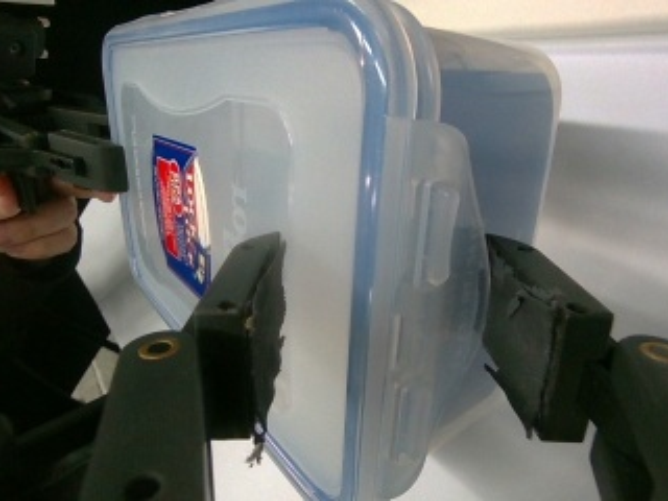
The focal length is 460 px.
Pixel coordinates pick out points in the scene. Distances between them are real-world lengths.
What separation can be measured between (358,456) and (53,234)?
286 mm

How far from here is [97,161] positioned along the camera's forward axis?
0.216 m

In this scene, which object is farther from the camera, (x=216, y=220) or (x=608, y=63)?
(x=608, y=63)

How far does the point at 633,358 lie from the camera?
6.6cm

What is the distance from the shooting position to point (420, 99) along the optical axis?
0.077 m

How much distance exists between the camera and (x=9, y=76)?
0.259 metres

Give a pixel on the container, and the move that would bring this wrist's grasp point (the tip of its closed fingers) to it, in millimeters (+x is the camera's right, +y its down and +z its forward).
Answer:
(312,157), offset (-14, -25, -21)

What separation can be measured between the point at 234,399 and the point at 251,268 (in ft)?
0.081

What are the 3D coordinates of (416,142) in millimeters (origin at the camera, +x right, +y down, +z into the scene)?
(14, -18, 77)

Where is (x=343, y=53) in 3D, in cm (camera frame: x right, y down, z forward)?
(0.2, -3.4, 7.9)

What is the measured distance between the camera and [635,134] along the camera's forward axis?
0.172 m

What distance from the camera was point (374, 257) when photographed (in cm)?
8.2

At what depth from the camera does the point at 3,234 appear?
0.274 m

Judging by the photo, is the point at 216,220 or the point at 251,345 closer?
the point at 251,345

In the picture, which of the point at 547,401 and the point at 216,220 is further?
the point at 216,220

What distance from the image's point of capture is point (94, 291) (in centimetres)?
43.9

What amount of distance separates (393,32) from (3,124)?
237mm

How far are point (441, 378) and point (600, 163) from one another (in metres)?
0.128
